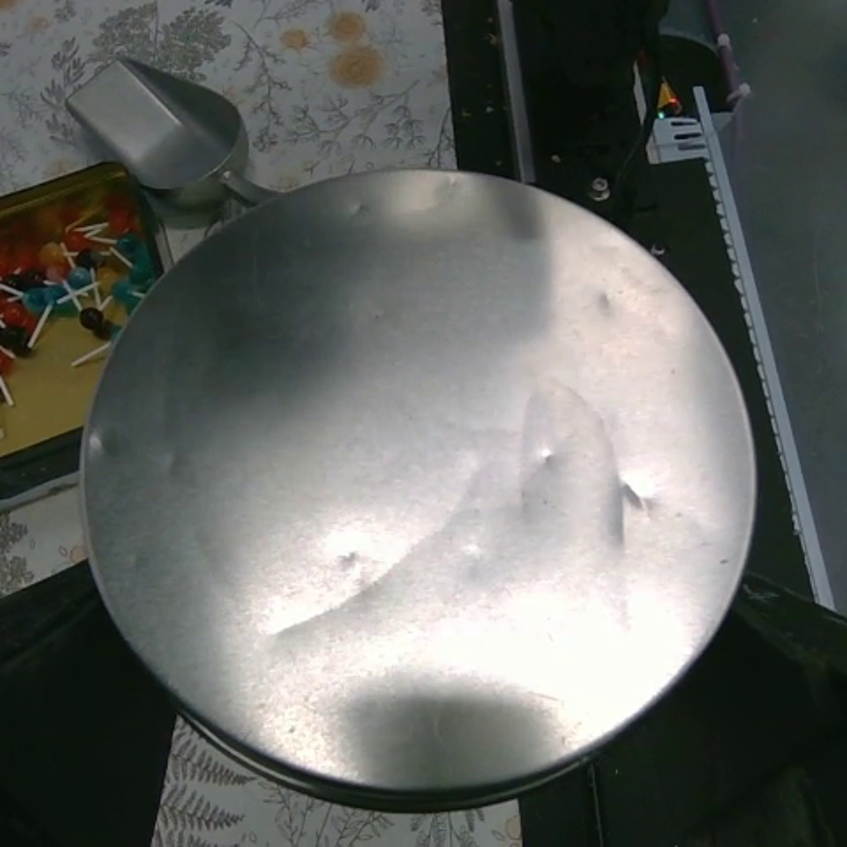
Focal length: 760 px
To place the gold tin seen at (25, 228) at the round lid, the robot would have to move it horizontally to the right in the image.
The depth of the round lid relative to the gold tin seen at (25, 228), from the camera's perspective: closer.
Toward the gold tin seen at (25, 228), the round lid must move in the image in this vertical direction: up.
